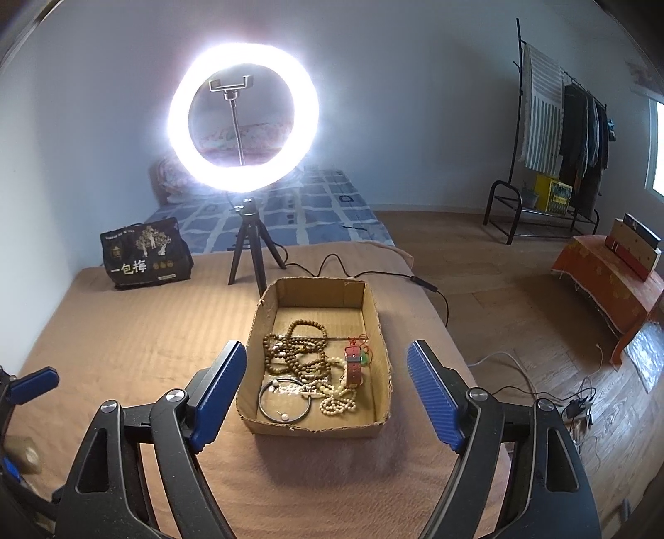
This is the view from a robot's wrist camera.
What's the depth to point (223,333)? approx. 419 mm
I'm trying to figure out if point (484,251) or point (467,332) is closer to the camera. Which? point (467,332)
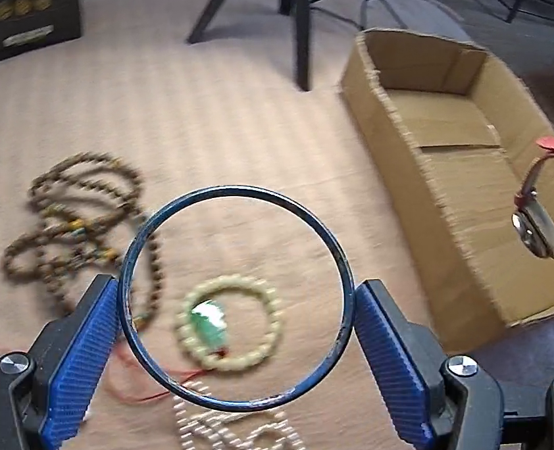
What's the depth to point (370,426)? approx. 208 mm
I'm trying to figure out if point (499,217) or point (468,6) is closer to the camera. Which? point (499,217)
